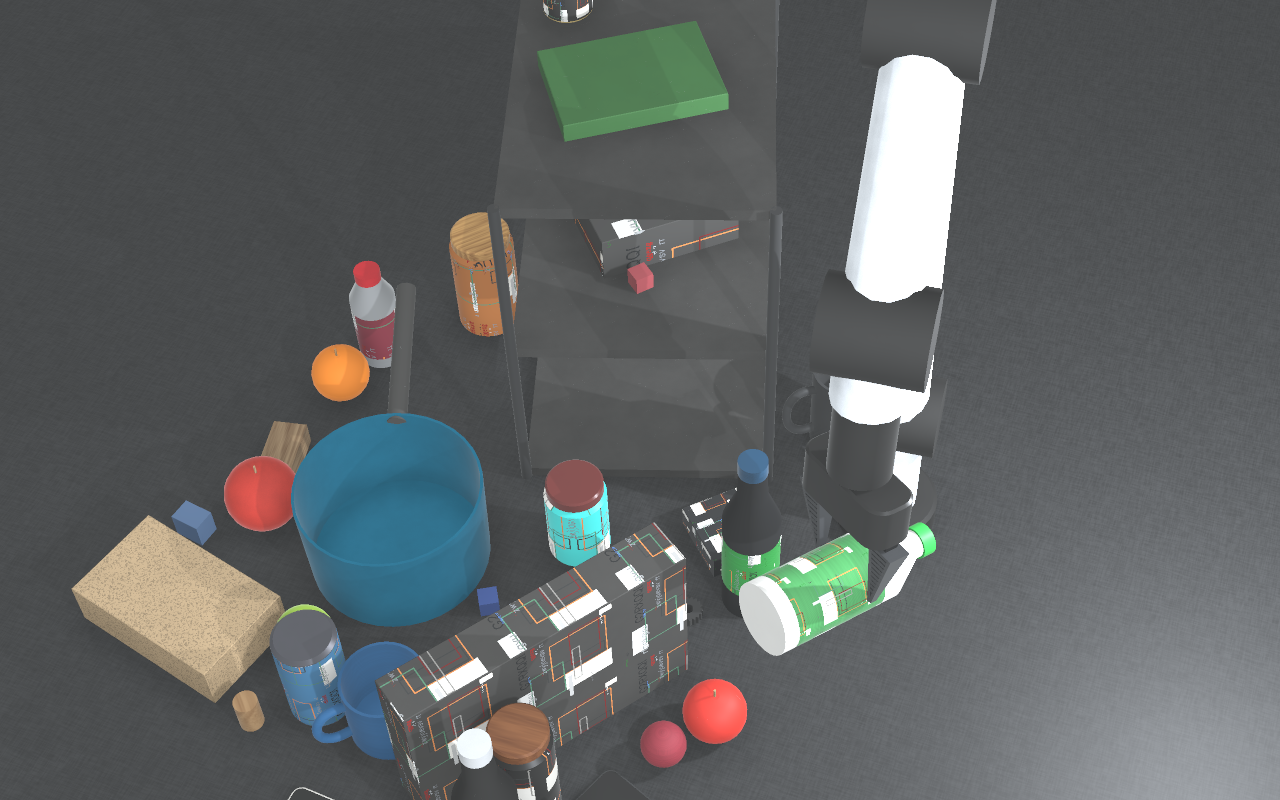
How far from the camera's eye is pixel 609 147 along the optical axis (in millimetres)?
1830

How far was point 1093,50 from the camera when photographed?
2.533m

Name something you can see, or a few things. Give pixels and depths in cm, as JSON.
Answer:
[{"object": "jar", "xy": [480, 274], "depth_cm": 214.6}]

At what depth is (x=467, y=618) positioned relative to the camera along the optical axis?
77.97 inches

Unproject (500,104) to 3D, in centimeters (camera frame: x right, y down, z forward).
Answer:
(-18.6, -39.4, 250.1)

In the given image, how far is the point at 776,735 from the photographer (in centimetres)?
188.0

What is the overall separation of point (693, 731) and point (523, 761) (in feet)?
0.696

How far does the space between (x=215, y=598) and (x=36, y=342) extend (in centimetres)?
50.4

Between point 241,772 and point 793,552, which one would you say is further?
point 793,552

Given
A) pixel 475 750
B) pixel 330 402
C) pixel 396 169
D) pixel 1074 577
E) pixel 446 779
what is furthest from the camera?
pixel 396 169

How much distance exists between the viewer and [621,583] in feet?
5.783

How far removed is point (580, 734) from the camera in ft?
6.192

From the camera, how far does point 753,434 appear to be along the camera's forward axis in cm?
211.0

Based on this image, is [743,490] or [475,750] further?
[743,490]

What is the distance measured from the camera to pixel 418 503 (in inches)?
81.67

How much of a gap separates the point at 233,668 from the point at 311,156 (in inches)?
31.13

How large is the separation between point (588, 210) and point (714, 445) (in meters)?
0.419

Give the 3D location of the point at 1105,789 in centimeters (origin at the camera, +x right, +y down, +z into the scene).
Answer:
(45.4, 38.0, 183.0)
